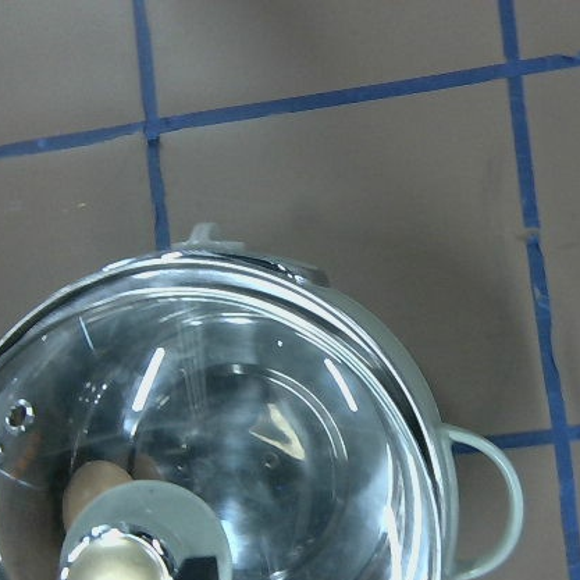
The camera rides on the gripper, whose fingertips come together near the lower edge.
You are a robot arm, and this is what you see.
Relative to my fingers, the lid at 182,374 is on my left.
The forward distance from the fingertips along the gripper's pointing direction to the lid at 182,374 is 22.9 cm.
